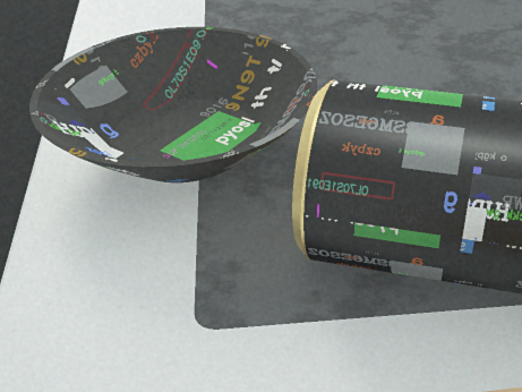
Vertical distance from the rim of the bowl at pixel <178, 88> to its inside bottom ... 1 inch
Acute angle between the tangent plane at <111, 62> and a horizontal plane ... 46 deg
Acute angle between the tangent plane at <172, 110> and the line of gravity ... 90 deg
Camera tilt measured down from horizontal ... 37 deg
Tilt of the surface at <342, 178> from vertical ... 34 deg
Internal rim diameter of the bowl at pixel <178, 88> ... 5 inches
